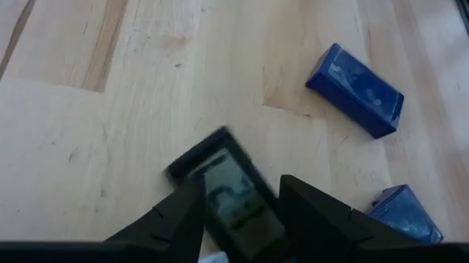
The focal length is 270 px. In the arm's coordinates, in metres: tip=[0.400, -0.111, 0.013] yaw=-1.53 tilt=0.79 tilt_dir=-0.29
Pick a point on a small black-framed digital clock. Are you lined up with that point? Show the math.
Small black-framed digital clock: pixel (244, 226)
Going straight down, the gripper lands at: (229, 192)
Gap right in the image ≈ 0.006 m
Gap up in the image ≈ -0.014 m
Image right, in the arm's axes = (cos(yaw), sin(yaw)) = (cos(-1.53), sin(-1.53)) = (0.041, -0.999)
Image up, in the arm's axes = (-sin(yaw), cos(yaw)) = (0.999, 0.041)
Move = gap right * image right + gap up * image up = 0.006 * (0.041, -0.999) + (-0.014) * (0.999, 0.041) = (-0.014, -0.007) m
Goal = tip + move = (0.400, -0.111) + (-0.014, -0.007) = (0.386, -0.118) m
Distance to move = sqrt((-0.014)^2 + (-0.007)^2) = 0.016 m
Lined up (within 0.02 m)? 0.016 < 0.02, so yes
